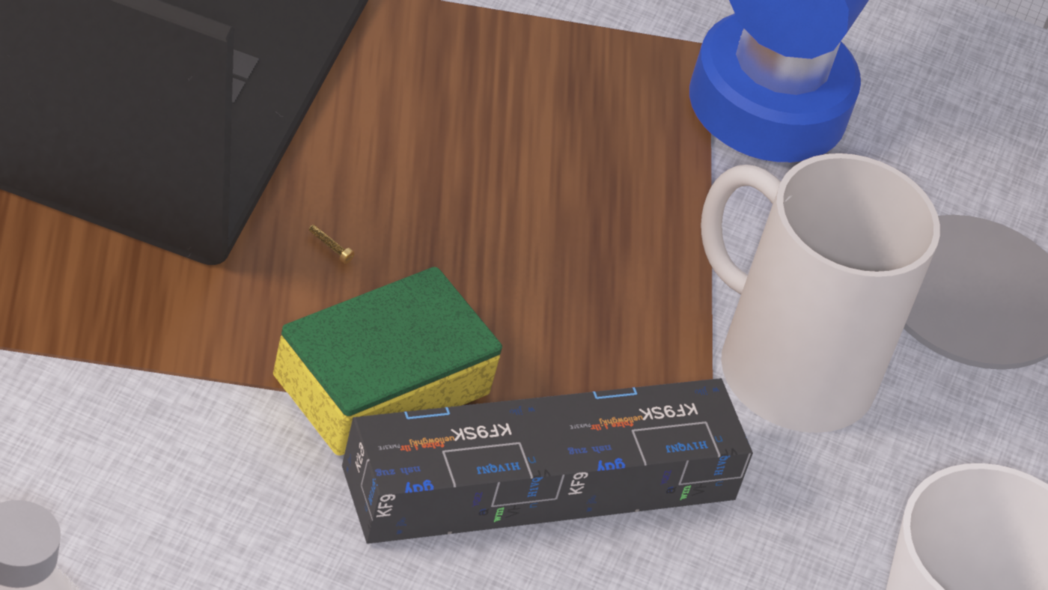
- please estimate depth for the coaster near <983, 296>
Report lengths in m.
- 1.64 m
- Report the depth value at the mug near <811, 305>. Report lengths in m.
- 1.50 m
- What depth would a depth sensor at the camera report for the box near <544, 460> (m)?
- 1.47 m
- Please tell me the depth of the sponge near <386, 355> as seen from the camera. Report lengths in m.
- 1.49 m
- How far would I have to move to get from the box near <544, 460> to the sponge near <386, 355> in a straight line (m)?
- 0.09 m
- How much distance lies between the mug near <811, 305> and the coaster near <983, 296>, point to point (m)?
- 0.17 m
- Pixel <809, 506> from pixel <540, 8>, distance (m)?
- 0.34 m
